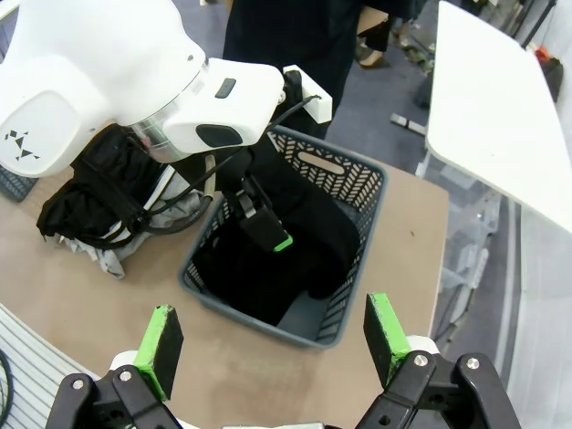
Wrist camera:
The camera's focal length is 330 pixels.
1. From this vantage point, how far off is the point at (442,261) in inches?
23.5 inches
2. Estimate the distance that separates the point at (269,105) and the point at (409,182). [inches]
21.1 inches
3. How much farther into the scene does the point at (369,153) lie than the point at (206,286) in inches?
55.2 inches
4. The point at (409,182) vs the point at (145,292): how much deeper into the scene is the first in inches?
6.8 inches
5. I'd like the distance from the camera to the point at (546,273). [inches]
52.5 inches
